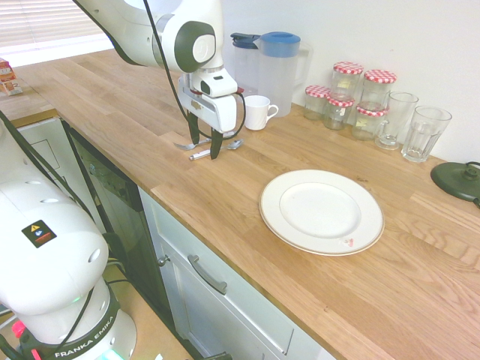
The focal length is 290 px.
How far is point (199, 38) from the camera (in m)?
0.499
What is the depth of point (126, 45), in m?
0.521
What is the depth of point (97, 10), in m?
0.447
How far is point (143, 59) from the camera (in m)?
0.532
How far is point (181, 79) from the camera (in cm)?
69.4
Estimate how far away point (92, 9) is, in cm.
44.3
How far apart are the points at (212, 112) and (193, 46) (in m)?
0.163
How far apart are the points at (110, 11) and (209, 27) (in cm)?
16.1
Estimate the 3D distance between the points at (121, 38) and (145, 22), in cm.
5.0
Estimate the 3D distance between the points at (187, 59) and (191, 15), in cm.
7.6
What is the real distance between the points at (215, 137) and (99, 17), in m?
0.314
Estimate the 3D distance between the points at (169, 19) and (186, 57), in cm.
6.5
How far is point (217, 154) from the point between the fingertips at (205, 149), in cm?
4.9
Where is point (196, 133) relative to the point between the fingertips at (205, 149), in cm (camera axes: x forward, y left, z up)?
0.6, 2.6, 4.2
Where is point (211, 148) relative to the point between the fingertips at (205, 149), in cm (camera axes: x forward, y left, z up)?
-4.9, -1.8, -0.3
